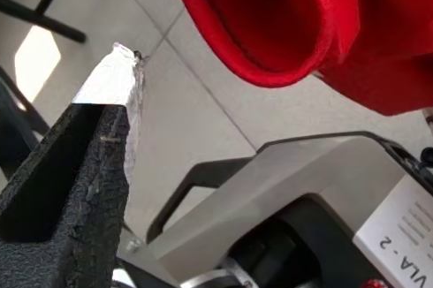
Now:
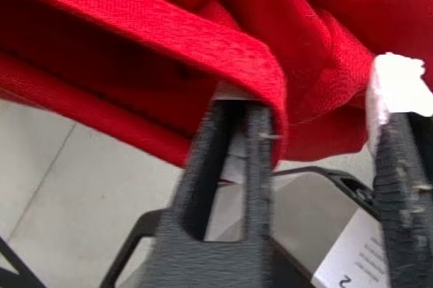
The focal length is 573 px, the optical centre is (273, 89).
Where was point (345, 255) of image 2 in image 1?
[389, 218]
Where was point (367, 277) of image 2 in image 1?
[407, 240]
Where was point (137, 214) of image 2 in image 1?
[191, 163]
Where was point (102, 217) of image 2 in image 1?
[151, 169]
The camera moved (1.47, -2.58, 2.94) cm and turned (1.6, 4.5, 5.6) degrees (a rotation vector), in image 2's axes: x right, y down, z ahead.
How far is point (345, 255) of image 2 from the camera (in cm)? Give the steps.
Same point in image 1: (389, 218)
Lens distortion: small
Without the rotation = (389, 218) rotated by (-1.6, -4.5, -5.6) degrees = (356, 223)
Disparity in y = 223 - 255 = -32 px
Pixels from centre = 223 - 89 = 134 px
Depth = (focal length * move down - pixels from centre * move ahead) / disparity = (573 * (-2.58) - 134 * 2.94) / (-32) = (-1478.34 - 393.96) / (-32) = -1872.3 / (-32) = 58.5 cm
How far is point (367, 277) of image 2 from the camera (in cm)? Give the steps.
Same point in image 1: (407, 240)
Lens distortion: small
Without the rotation = (407, 240) rotated by (-1.6, -4.5, -5.6) degrees = (376, 243)
Disparity in y = 243 - 277 = -34 px
Pixels from centre = 243 - 89 = 154 px
Depth = (focal length * move down - pixels from centre * move ahead) / disparity = (573 * (-2.58) - 154 * 2.94) / (-34) = (-1478.34 - 452.76) / (-34) = -1931.1 / (-34) = 56.8 cm
